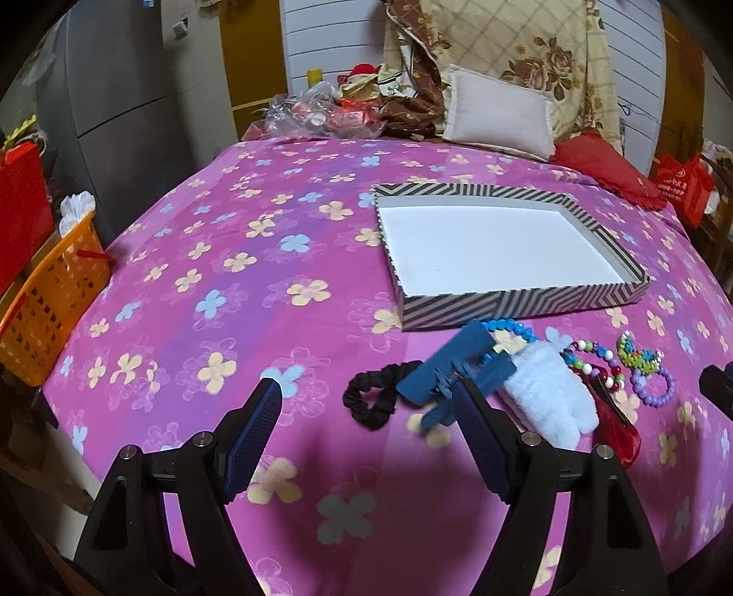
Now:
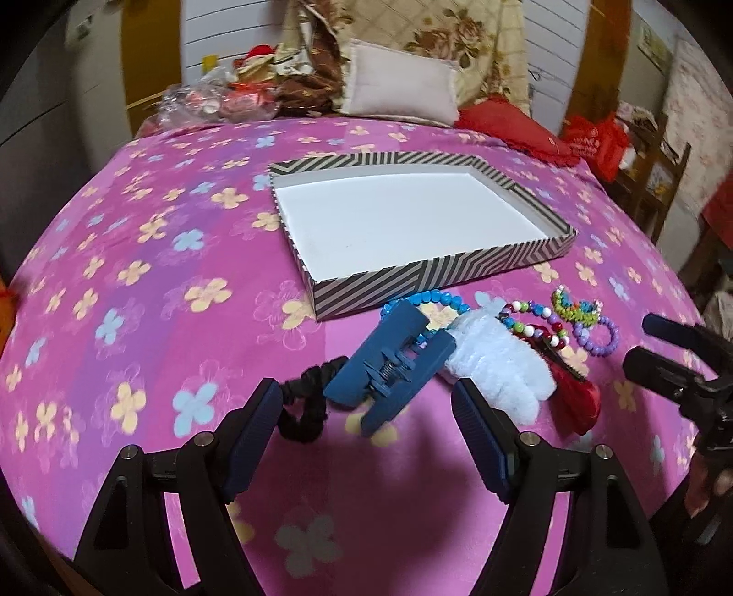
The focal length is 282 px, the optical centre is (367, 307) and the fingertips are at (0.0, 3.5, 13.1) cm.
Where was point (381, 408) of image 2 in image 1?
[440, 411]
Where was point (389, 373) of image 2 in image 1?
[454, 380]
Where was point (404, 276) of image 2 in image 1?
[483, 303]
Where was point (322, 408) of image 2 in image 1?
[391, 401]
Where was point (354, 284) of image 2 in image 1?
[439, 303]
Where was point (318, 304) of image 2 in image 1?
[406, 316]
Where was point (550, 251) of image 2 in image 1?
[623, 295]
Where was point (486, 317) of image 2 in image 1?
[549, 349]
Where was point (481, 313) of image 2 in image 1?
[546, 345]
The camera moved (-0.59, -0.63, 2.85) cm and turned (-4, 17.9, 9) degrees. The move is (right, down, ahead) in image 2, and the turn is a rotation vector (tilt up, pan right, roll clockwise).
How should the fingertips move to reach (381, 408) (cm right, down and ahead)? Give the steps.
Same point in image 1: (440, 411)
Lens distortion: small
Without the rotation = (440, 411) rotated by (4, -17.9, -9) degrees = (363, 381)
Shift in y = 381 − 408 = -27 px
Pixels from centre = 381 − 307 = 74 px
Depth = (focal length × move down − pixels from centre × move ahead) ÷ shift = (282 × (-0.63) − 74 × 2.85) ÷ (-27) = (-177.66 − 210.9) ÷ (-27) = -388.56 ÷ (-27) = 14.4 cm
Right of the camera ≈ 0.8 cm
Down from the camera ≈ 5.4 cm
From the fingertips = (right, down, depth) − fingertips = (0.8, 5.4, 14.4) − (0.0, 3.5, 13.1) = (0.8, 1.9, 1.3) cm
Between the fingers? no
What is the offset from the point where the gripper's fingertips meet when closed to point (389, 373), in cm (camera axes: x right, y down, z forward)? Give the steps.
Same point in image 1: (454, 380)
Lens distortion: too large to triangulate
Estimated depth ≈ 13.5 cm
Right of the camera = (x − centre x) × depth ÷ focal length = (389 − 367) × 13.5 ÷ 282 = 1.1 cm
Down from the camera = (y − centre y) × depth ÷ focal length = (373 − 307) × 13.5 ÷ 282 = 3.2 cm
From the fingertips = (right, down, depth) − fingertips = (1.1, 3.2, 13.5) − (0.0, 3.5, 13.1) = (1.1, -0.3, 0.4) cm
Between the fingers? yes
